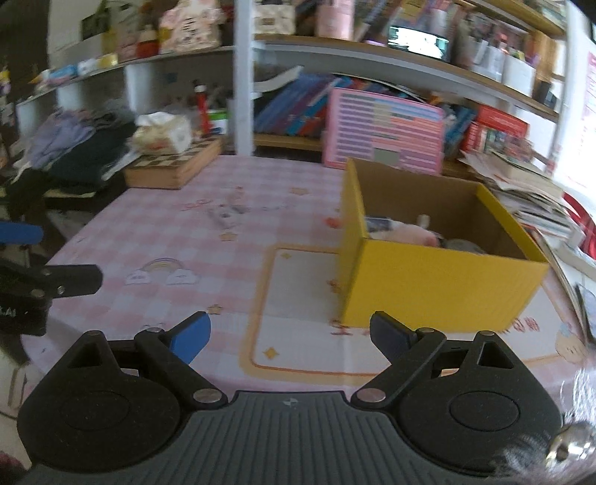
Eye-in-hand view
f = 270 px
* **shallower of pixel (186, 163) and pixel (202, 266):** pixel (202, 266)
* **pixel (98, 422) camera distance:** 3.8cm
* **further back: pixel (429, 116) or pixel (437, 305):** pixel (429, 116)
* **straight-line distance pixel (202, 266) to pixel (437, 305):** 29.1cm
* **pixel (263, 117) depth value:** 72.7cm
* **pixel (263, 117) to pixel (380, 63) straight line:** 41.3cm
